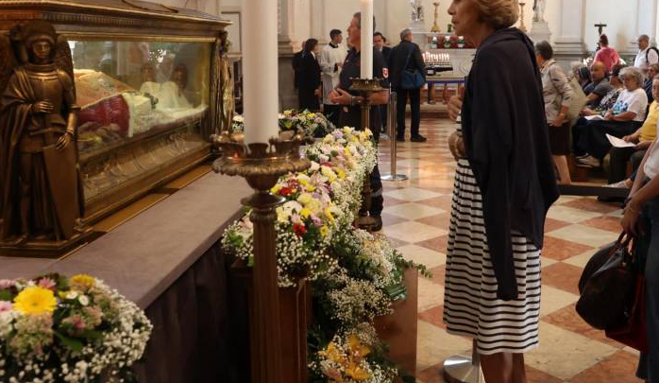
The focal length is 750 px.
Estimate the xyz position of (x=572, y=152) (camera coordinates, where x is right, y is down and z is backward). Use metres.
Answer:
(2.97, -0.47, -9.04)

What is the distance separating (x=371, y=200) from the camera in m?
6.41

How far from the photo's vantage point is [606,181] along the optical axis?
8895 mm

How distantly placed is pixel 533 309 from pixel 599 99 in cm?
885

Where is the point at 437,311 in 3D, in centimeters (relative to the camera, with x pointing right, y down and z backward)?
(67, 74, -461)

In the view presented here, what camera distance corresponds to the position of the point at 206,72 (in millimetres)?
4375

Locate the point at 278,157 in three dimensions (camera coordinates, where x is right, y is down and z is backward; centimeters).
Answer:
(-12, -8, -174)

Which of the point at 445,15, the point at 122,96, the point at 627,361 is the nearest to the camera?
the point at 122,96

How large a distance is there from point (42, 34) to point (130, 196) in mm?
980

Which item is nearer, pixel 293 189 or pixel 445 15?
pixel 293 189

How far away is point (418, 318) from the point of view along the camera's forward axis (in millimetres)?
4511

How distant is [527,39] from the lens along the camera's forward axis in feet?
8.95

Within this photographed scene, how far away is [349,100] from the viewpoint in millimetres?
6511

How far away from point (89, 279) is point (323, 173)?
154 cm

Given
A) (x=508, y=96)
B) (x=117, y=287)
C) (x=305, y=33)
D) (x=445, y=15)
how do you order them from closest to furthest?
(x=117, y=287), (x=508, y=96), (x=305, y=33), (x=445, y=15)

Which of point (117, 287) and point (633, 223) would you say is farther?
point (633, 223)

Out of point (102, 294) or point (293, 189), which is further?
point (293, 189)

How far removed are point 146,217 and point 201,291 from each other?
0.45m

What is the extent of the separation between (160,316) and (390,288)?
71.8 inches

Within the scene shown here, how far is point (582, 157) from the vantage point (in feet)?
29.9

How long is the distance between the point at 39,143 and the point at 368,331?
1.70 meters

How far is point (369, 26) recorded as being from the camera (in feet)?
15.2

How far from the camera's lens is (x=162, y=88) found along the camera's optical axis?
3.70 metres
